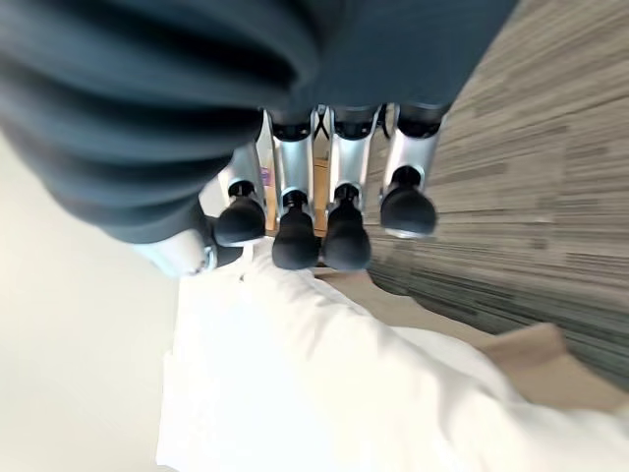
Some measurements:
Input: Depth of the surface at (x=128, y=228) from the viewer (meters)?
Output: about 0.091m
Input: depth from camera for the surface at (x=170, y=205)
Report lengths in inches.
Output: about 3.4in
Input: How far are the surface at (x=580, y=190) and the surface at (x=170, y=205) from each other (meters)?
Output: about 0.883m
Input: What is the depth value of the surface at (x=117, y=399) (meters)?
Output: about 1.115m
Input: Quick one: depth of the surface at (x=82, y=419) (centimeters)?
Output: about 107.4cm
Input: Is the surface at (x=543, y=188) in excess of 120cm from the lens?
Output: no
